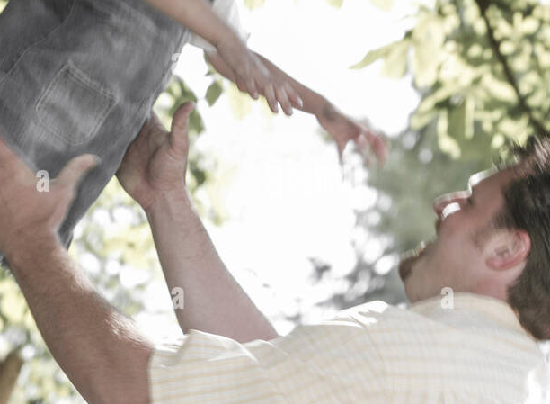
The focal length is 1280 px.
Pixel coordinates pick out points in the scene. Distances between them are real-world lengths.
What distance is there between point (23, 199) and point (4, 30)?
46 centimetres

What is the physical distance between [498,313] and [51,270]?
79cm

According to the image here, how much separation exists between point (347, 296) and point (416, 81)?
11.1 meters

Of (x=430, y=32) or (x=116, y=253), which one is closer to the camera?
(x=430, y=32)

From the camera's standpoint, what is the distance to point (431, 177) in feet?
45.4

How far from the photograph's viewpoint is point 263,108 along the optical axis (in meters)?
7.45

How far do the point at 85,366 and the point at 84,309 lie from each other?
0.09 metres

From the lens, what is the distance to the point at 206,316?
2.52 meters

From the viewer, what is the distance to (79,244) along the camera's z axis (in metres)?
10.5

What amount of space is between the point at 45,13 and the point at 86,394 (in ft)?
2.57

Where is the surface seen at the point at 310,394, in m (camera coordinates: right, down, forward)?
(0.05, 0.30, 1.97)

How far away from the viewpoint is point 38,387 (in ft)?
39.7

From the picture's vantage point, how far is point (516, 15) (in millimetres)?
4944

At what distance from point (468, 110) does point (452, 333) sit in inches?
113

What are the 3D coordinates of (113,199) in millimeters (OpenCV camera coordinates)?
(-1239, -20, 9880)

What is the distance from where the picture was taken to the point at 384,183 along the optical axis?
15793mm

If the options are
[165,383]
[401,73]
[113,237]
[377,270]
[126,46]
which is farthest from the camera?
[377,270]

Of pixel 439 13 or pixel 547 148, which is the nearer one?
pixel 547 148

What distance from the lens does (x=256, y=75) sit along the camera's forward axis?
84.7 inches

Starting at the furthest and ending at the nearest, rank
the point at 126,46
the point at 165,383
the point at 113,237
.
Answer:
the point at 113,237
the point at 126,46
the point at 165,383

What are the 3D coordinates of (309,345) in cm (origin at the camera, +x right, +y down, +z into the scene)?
(5, 23, 202)

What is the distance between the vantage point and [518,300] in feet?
7.58

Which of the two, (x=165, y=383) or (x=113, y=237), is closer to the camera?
(x=165, y=383)
